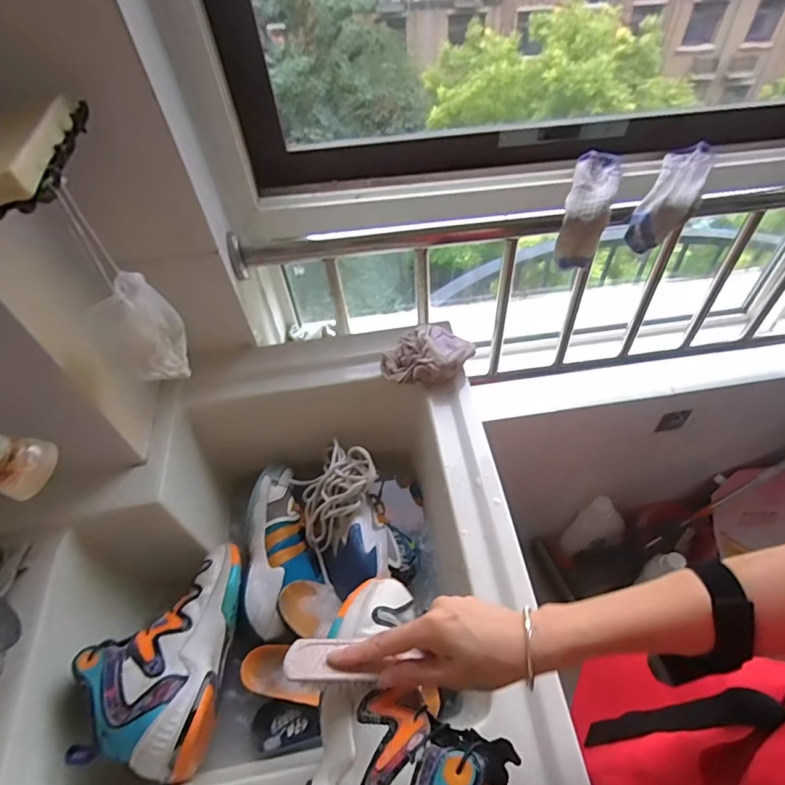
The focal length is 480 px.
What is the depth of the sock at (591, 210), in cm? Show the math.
Endpoints: (603, 153), (569, 269)
Real size: about 19.2 cm
Apparent size = sqrt((603 - 569)^2 + (269 - 153)^2) = 121 px
Depth = focal length * real size / apparent size = 480 * 19.2 / 121 = 76.2 cm
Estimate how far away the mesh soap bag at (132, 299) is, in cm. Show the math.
Endpoints: (58, 200), (188, 353)
Real size: about 18.4 cm
Apparent size = sqrt((188 - 58)^2 + (353 - 200)^2) = 201 px
Depth = focal length * real size / apparent size = 480 * 18.4 / 201 = 43.9 cm
